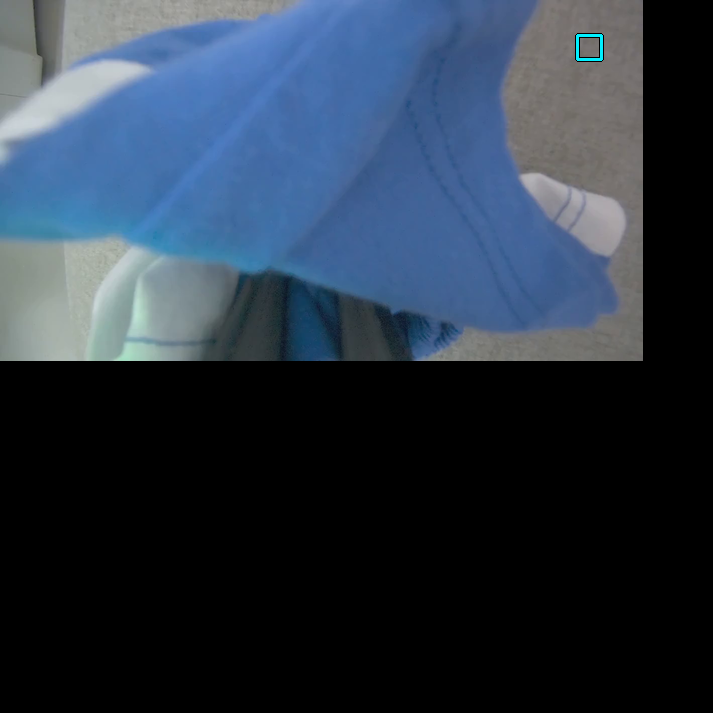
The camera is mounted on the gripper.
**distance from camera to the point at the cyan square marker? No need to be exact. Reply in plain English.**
The range from the camera to the point at the cyan square marker is 8 cm.

